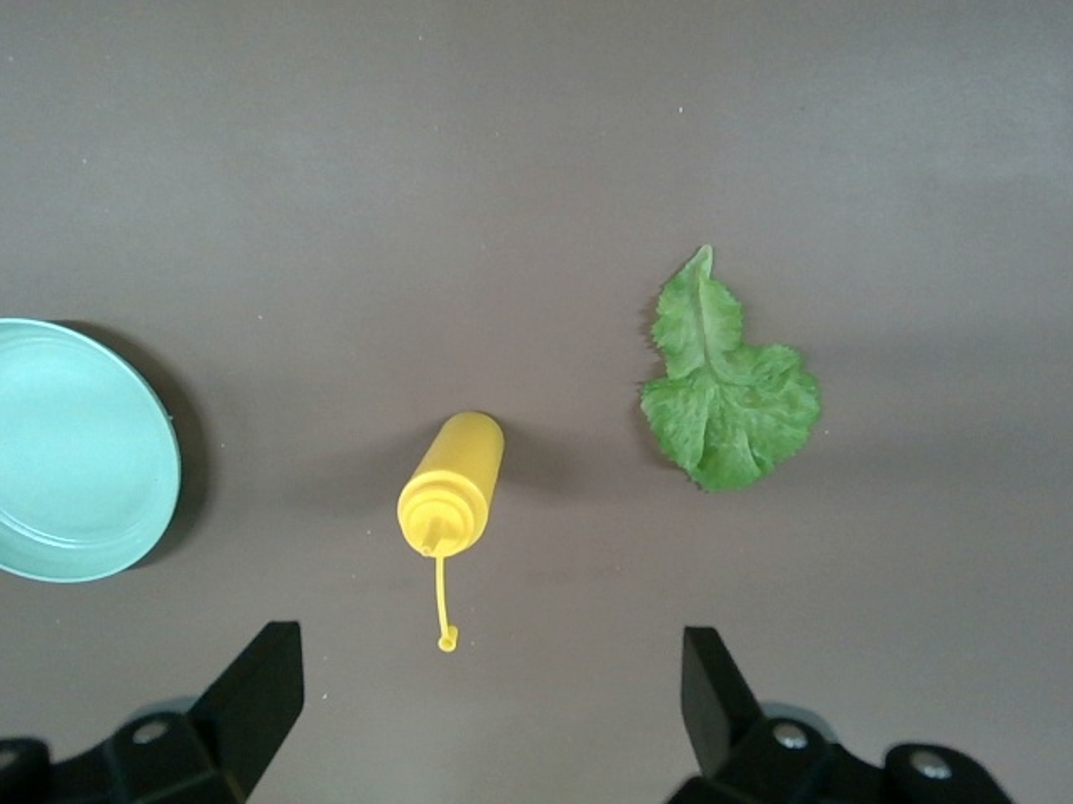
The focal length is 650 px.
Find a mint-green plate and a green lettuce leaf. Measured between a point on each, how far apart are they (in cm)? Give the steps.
Mint-green plate: at (88, 436), depth ≈ 47.6 cm
Green lettuce leaf: at (731, 409), depth ≈ 45.7 cm
Difference in the image plane ≈ 47.0 cm
Depth difference = 47.6 − 45.7 = 1.9 cm
Total distance = √(difference in the image plane² + depth difference²) = √(47.0² + 1.9²) = 47.0 cm
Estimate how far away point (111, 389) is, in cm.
46.3
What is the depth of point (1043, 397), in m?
0.461
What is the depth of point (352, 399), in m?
0.472
